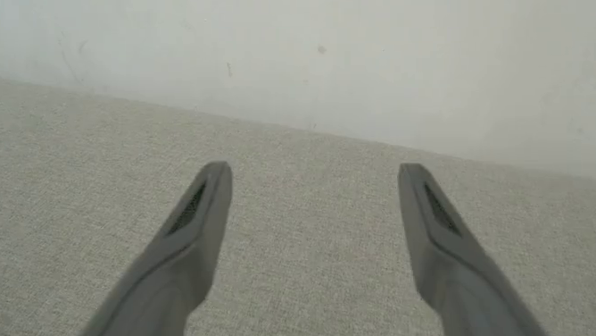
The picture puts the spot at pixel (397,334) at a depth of 263 mm.
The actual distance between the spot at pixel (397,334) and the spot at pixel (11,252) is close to 246 mm.
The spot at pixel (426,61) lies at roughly 505 mm from the camera.
